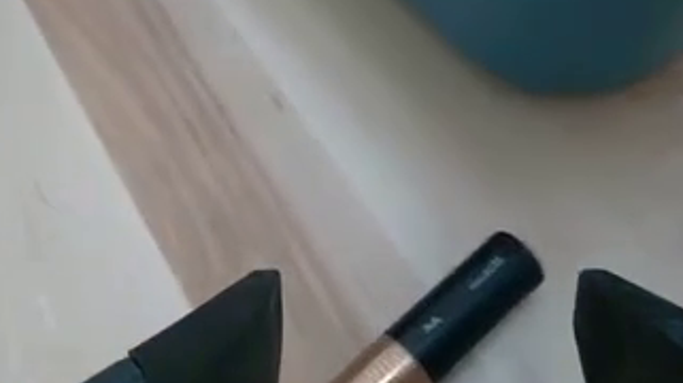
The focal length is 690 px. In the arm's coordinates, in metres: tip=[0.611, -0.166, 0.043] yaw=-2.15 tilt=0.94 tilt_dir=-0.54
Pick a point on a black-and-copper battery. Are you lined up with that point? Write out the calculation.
Black-and-copper battery: pixel (432, 341)
Spot straight below the gripper: (425, 352)
Error right in the image ≈ 0.002 m
Error up in the image ≈ 0.002 m
Image right, in the arm's axes = (cos(yaw), sin(yaw)) = (cos(-2.15), sin(-2.15)) = (-0.547, -0.837)
Image up, in the arm's axes = (-sin(yaw), cos(yaw)) = (0.837, -0.547)
Move = error right × image right + error up × image up = 0.002 × (-0.547, -0.837) + 0.002 × (0.837, -0.547) = (0.001, -0.003) m
New position = tip + move = (0.611, -0.166) + (0.001, -0.003) = (0.612, -0.169) m
Distance to move = √(0.001² + (-0.003)²) = 0.003 m
Lined up (within 0.02 m)? 0.003 < 0.02, so yes
